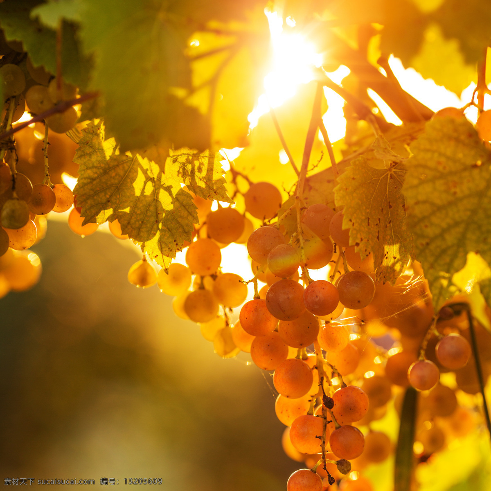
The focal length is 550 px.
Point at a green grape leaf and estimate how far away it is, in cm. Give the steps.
Position in the image: (132, 196)
Opposite edges: (78, 143), (183, 242)
Size in pixels = √((183 - 78)² + (242 - 143)²) = 144 px
Physical size ≈ 5.4 cm
Distance from the camera = focal length · physical size / size in pixels = 550 · 5.4 / 144 = 20.6 cm
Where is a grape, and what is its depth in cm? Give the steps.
Position in the image: (292, 378)
Opposite edges: (291, 397), (295, 358)
Size in pixels = √((295 - 291)² + (397 - 358)²) = 39 px
Physical size ≈ 1.5 cm
Distance from the camera = focal length · physical size / size in pixels = 550 · 1.5 / 39 = 21.2 cm
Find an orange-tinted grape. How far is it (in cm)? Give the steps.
Position in the image: (285, 300)
Opposite edges: (282, 279), (289, 320)
Size in pixels = √((289 - 282)² + (320 - 279)²) = 42 px
Physical size ≈ 1.4 cm
Distance from the camera = focal length · physical size / size in pixels = 550 · 1.4 / 42 = 18.3 cm
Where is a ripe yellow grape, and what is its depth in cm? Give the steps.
Position in the image: (203, 257)
Opposite edges: (203, 238), (203, 275)
Size in pixels = 275 - 238 = 37 px
Physical size ≈ 1.7 cm
Distance from the camera = focal length · physical size / size in pixels = 550 · 1.7 / 37 = 25.3 cm
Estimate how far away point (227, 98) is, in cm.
16.7
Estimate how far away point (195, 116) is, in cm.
16.2
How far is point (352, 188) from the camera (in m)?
0.188
